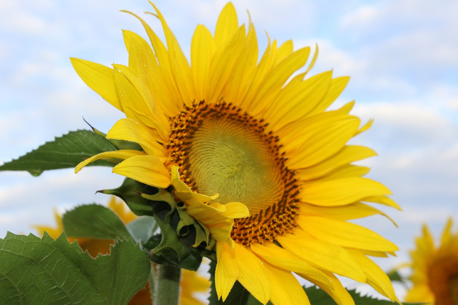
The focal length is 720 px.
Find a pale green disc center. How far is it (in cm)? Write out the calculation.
Location: (235, 164)
Edges: (196, 130), (278, 201)
Size in pixels = √((278 - 196)² + (201 - 130)²) = 108 px
Actual size ≈ 7.4 cm
Distance from the camera = focal length × actual size / size in pixels = 720 × 7.4 / 108 = 49.3 cm
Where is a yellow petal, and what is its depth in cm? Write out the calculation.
Location: (164, 70)
Edges: (129, 11), (178, 112)
Size in pixels = √((178 - 129)² + (112 - 11)²) = 112 px
Actual size ≈ 7.1 cm
Distance from the camera = focal length × actual size / size in pixels = 720 × 7.1 / 112 = 45.6 cm
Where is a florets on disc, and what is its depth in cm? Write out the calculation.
Location: (237, 167)
Edges: (184, 108), (290, 230)
Size in pixels = √((290 - 184)² + (230 - 108)²) = 162 px
Actual size ≈ 11.0 cm
Distance from the camera = focal length × actual size / size in pixels = 720 × 11.0 / 162 = 48.9 cm
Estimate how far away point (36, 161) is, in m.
0.479
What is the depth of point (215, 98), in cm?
49.6
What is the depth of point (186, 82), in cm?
47.2
